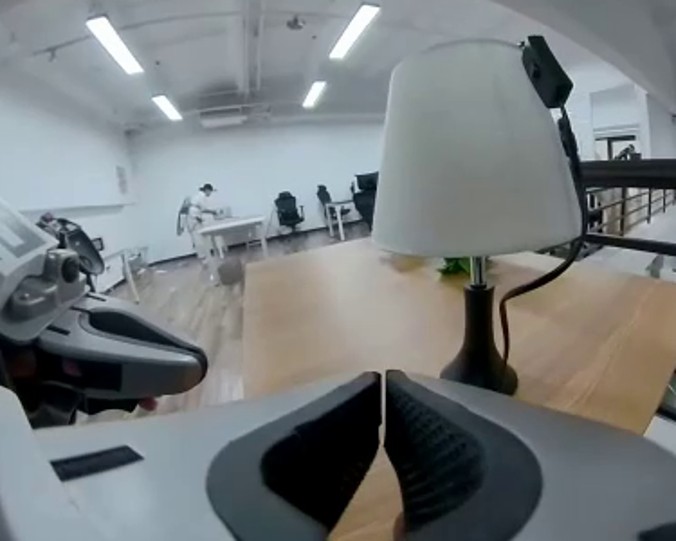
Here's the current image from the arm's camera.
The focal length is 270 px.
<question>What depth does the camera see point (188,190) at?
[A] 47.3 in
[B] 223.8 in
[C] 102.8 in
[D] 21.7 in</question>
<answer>B</answer>
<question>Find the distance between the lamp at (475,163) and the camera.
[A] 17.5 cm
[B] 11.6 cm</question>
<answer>A</answer>
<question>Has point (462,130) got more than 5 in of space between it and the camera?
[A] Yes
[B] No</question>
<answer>A</answer>
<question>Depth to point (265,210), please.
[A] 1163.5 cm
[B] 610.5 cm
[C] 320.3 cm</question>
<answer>B</answer>
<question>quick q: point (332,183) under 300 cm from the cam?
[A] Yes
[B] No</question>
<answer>B</answer>
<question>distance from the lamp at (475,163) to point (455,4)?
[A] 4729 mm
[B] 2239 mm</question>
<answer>A</answer>
